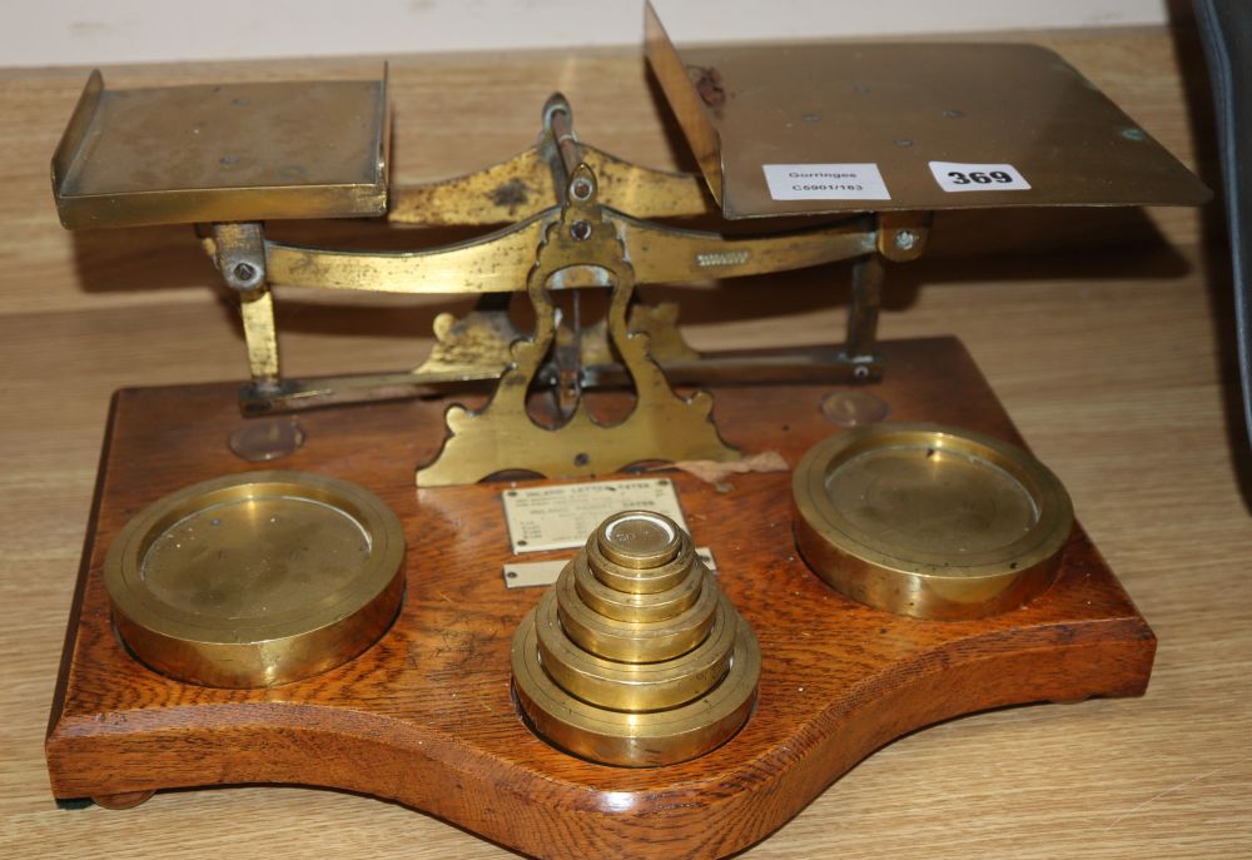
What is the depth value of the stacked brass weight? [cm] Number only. 60.4
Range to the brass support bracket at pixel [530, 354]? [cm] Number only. 69.5
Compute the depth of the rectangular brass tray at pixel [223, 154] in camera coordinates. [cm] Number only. 67.8
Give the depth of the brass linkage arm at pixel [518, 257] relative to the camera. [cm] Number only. 68.7
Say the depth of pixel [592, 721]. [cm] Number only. 60.9
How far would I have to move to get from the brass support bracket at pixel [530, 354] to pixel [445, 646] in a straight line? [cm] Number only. 9.5
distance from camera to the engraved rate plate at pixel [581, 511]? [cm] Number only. 70.5
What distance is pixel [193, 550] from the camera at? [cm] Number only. 65.8
